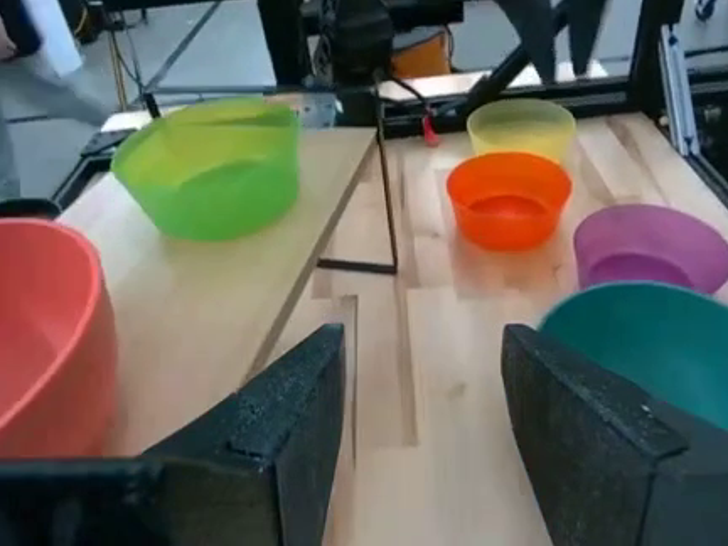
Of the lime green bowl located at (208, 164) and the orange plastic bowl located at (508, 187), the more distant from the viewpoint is the orange plastic bowl.
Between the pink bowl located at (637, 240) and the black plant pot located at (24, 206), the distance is 56.3 cm.
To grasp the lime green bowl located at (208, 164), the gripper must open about 11.1 cm.
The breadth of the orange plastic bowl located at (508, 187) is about 11.0 cm.
